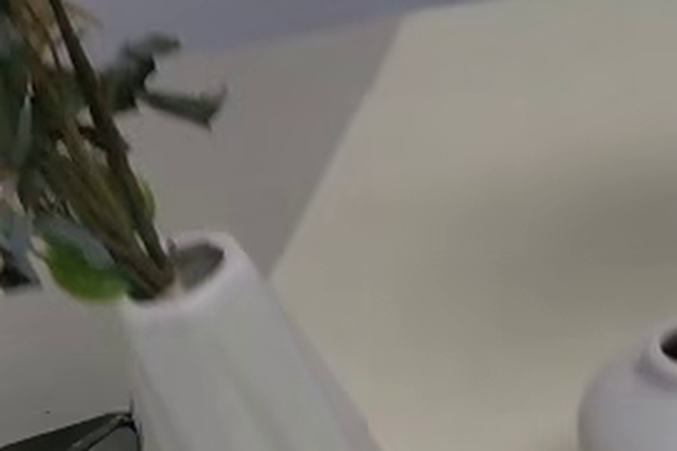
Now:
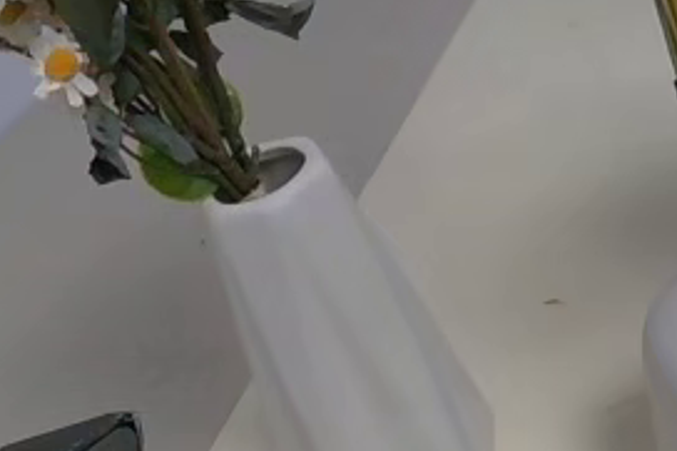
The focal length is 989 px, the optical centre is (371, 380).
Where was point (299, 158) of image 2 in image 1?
[216, 253]
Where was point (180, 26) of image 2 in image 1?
[88, 120]
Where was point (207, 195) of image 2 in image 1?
[121, 294]
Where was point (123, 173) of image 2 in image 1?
[30, 278]
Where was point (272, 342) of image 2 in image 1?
[193, 445]
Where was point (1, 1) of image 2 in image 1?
out of view
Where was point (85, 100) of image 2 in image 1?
out of view
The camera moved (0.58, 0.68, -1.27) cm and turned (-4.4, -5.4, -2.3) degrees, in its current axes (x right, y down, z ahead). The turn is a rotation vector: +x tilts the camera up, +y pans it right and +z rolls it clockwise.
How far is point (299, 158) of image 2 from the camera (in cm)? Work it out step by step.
Same point in image 1: (216, 253)
Lens distortion: small
With the camera's turn undone = (216, 253) rotated by (4.4, 5.4, 2.3) degrees = (316, 172)
Shift in x = 316 - 299 = 17 px
Pixels from centre = 316 - 371 = -55 px
Depth = (focal length * move right - pixels from centre * move ahead) / shift = (989 * 0.58 - (-55) * (-1.27)) / 17 = (573.62 - 69.85) / 17 = 503.77 / 17 = 29.6 cm
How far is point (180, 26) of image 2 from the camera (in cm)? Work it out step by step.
Same point in image 1: (88, 120)
Lens distortion: small
With the camera's turn undone = (88, 120) rotated by (4.4, 5.4, 2.3) degrees = (193, 34)
Shift in x = 193 - 180 = 13 px
Pixels from centre = 193 - 371 = -178 px
Depth = (focal length * move right - pixels from centre * move ahead) / shift = (989 * 0.58 - (-178) * (-1.27)) / 13 = (573.62 - 226.06) / 13 = 347.56 / 13 = 26.7 cm
